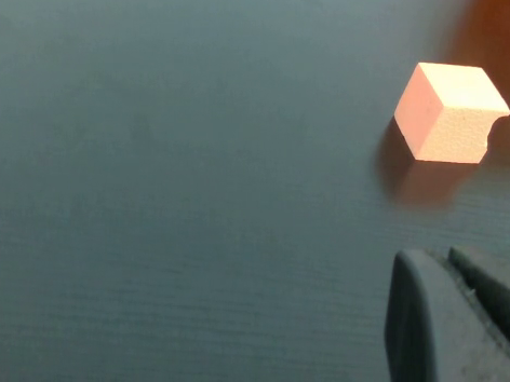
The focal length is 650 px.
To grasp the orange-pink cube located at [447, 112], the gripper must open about 5.2 centimeters.
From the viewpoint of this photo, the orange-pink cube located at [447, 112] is 32.3 centimeters away.
